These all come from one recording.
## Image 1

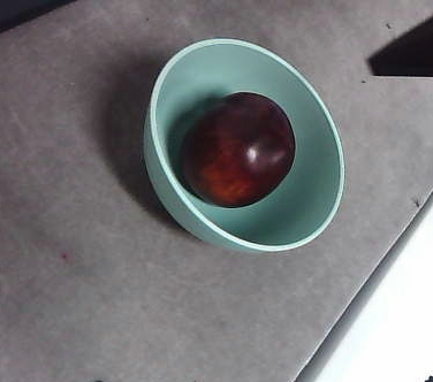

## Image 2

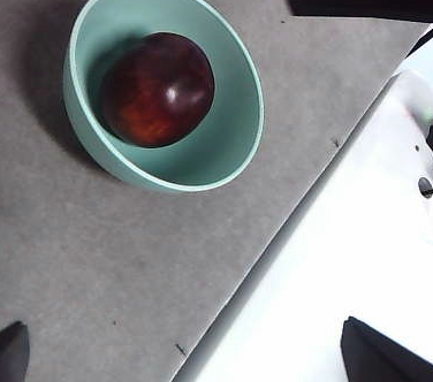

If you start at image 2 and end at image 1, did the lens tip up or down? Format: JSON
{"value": "up"}
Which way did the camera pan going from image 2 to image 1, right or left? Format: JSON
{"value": "left"}
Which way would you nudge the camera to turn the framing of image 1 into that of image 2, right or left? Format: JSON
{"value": "right"}
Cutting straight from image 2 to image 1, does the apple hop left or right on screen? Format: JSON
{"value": "right"}
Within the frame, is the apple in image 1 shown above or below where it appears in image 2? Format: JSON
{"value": "below"}
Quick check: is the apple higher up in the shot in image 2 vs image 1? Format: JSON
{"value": "yes"}
